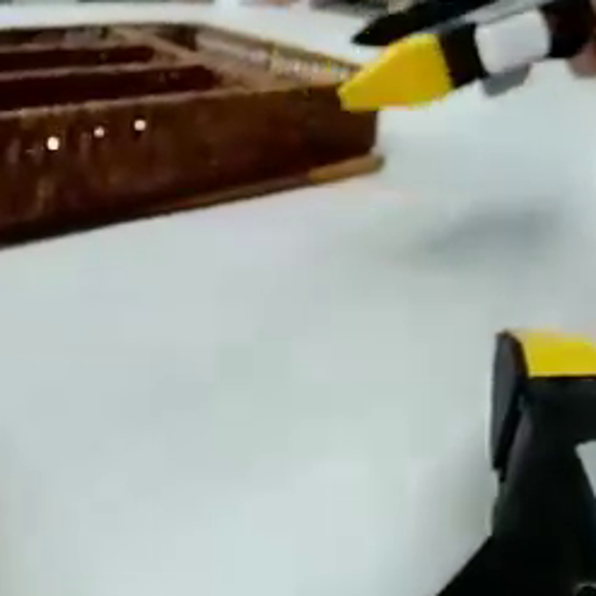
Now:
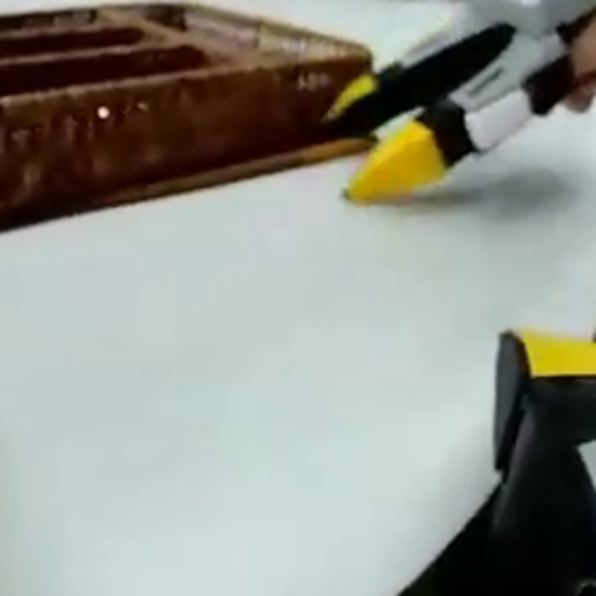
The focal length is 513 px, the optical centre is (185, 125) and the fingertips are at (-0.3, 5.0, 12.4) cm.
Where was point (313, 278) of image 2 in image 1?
[323, 298]
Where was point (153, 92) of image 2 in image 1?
[170, 110]
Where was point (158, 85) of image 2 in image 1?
[175, 103]
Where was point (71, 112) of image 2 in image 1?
[86, 126]
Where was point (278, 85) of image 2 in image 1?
[291, 107]
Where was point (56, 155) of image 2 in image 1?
[70, 170]
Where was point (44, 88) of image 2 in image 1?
[61, 102]
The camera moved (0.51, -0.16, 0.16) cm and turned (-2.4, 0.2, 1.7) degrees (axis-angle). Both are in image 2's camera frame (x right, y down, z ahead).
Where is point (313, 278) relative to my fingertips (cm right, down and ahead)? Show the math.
Match in image 1: (323, 298)
Lens distortion: too large to triangulate
Depth ≈ 17.8 cm
Right of the camera ≈ 4.7 cm
Down from the camera ≈ 5.6 cm
From the fingertips = (right, down, depth) - fingertips = (4.7, 5.6, 17.8) - (-0.3, 5.0, 12.4) = (5.0, 0.6, 5.4) cm
Between the fingers? no
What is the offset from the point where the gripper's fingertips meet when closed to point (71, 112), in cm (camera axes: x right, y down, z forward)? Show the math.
Match in image 1: (86, 126)
Lens distortion: small
Corrected for the turn = (86, 126) rotated by (2.4, -0.2, -1.7) degrees = (84, 107)
Parallax in x = 84 - 71 = 13 px
Pixels from centre = 84 - 185 = -101 px
Depth = (focal length · move right - pixels from centre · move ahead) / parallax = (513 · 0.51 - (-101) · 0.16) / 13 = (261.63 - (-16.16)) / 13 = 277.79 / 13 = 21.4 cm
Right of the camera ≈ -4.9 cm
Down from the camera ≈ -0.6 cm
From the fingertips = (right, down, depth) - fingertips = (-4.9, -0.6, 21.4) - (-0.3, 5.0, 12.4) = (-4.6, -5.6, 9.0) cm
Between the fingers? no
